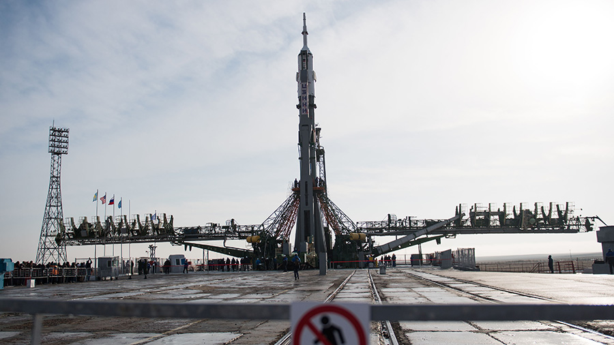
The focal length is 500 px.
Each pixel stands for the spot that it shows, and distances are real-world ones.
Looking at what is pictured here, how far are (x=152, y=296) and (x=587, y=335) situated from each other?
14.6 metres

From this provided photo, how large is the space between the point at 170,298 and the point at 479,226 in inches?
2598

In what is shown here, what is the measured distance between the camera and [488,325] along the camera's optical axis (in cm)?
1029

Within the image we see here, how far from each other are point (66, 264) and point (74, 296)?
23.1 meters

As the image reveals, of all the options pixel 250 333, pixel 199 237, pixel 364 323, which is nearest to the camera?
pixel 364 323

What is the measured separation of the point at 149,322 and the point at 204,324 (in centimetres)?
147

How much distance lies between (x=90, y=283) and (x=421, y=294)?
78.1ft

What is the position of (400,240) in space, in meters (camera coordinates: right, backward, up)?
(12.86, -68.50, -9.31)

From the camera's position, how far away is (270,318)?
3.15 metres

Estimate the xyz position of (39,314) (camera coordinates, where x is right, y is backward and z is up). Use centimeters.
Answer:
(-196, -367, -104)

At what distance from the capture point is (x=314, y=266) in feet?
191

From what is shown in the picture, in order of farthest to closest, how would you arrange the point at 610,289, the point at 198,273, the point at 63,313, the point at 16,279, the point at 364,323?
the point at 198,273 → the point at 16,279 → the point at 610,289 → the point at 63,313 → the point at 364,323

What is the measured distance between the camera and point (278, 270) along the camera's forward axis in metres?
56.1

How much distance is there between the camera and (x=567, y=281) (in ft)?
73.8

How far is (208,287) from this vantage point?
80.8 feet

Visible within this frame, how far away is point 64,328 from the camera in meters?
10.8

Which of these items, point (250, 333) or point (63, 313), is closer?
point (63, 313)

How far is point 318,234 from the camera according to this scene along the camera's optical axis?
61.5 m

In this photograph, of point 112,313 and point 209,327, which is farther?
point 209,327

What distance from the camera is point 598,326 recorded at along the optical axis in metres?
9.86

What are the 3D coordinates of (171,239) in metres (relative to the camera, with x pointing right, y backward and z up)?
(-20.70, -76.38, -10.27)

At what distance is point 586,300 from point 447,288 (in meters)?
6.73

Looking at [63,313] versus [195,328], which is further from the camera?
[195,328]
